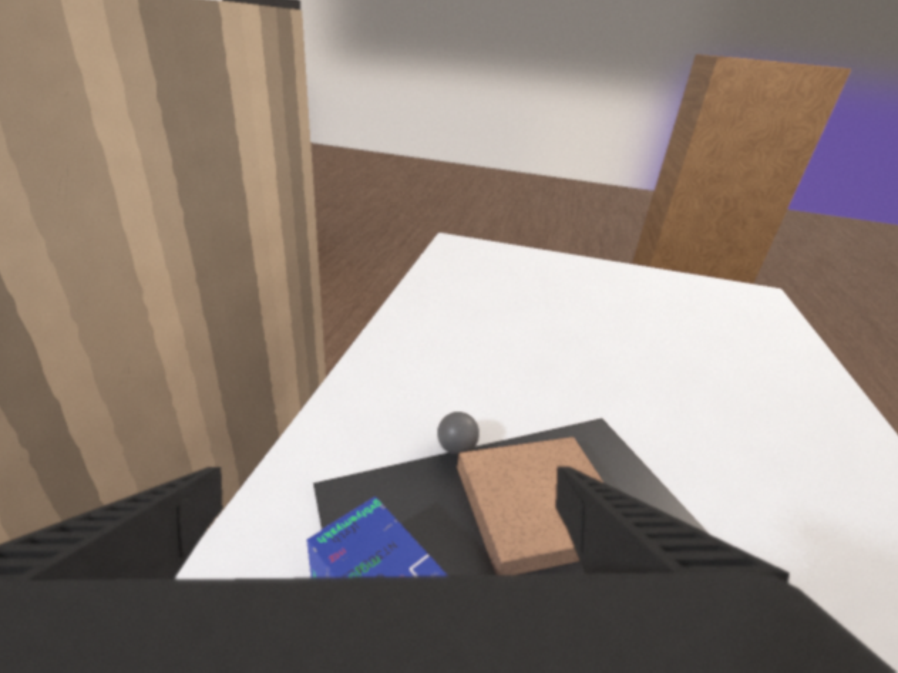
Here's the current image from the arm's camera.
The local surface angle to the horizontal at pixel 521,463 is 0°.
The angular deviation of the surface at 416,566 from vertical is 90°.
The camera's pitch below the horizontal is 32°.
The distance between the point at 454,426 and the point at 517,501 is 3.3 in.
